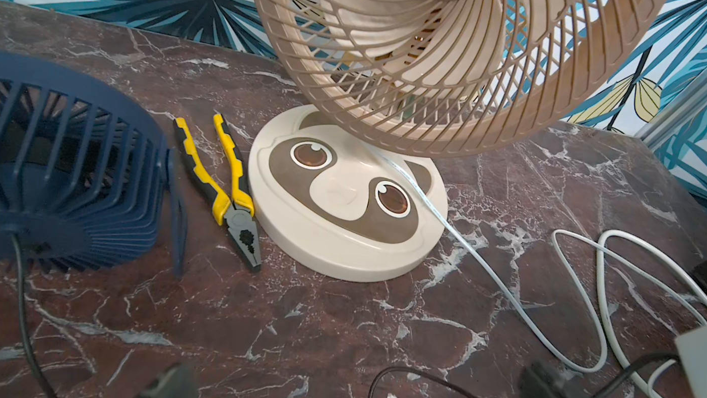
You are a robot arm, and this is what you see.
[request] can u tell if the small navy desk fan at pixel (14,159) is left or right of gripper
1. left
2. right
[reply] 1
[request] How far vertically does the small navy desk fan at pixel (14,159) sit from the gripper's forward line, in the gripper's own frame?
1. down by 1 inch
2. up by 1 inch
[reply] 2
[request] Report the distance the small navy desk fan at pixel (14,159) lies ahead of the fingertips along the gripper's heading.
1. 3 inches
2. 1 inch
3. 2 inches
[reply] 1
